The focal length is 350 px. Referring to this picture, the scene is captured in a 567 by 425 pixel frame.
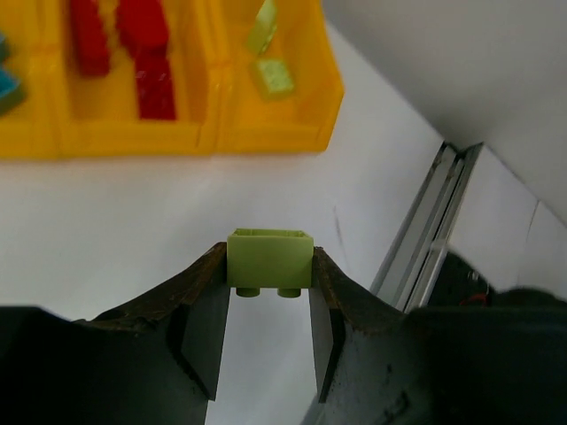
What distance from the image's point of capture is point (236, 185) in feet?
1.137

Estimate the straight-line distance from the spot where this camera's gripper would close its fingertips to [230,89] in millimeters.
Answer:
184

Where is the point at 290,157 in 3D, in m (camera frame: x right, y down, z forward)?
(0.007, -0.064, 0.381)

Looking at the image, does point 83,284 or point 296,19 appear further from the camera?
point 296,19

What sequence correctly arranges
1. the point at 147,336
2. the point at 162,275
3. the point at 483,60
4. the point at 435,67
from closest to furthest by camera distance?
1. the point at 147,336
2. the point at 162,275
3. the point at 483,60
4. the point at 435,67

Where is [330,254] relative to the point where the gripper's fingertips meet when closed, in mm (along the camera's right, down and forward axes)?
(57, 25, 224)

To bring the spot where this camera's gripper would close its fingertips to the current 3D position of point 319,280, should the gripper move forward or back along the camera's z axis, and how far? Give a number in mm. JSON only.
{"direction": "back", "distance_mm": 42}

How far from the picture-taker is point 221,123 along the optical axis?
298mm

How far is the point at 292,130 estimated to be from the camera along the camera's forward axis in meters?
0.337

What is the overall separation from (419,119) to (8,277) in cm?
49.0

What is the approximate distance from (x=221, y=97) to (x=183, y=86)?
0.079 meters

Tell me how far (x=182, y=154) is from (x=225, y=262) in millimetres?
226

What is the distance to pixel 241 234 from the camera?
0.440ft

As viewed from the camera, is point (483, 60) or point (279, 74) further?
point (483, 60)

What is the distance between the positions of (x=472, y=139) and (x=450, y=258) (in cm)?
20.5

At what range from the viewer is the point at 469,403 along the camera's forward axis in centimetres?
2.9

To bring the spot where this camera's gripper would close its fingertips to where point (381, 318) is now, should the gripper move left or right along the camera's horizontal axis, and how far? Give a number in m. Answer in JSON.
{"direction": "right", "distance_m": 0.027}

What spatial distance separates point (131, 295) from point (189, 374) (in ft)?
0.736

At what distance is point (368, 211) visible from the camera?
1.339ft

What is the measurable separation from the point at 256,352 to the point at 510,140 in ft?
1.482

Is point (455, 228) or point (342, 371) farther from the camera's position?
point (455, 228)

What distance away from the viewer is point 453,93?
48.3cm

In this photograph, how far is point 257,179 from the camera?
0.358 metres

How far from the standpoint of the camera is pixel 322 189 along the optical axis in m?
0.389

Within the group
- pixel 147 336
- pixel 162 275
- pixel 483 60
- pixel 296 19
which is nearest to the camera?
pixel 147 336

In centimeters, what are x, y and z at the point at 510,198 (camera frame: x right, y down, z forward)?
(33.9, -2.5, 51.4)

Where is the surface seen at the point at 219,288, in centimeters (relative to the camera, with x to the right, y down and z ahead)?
(-2.3, 2.6, 12.3)
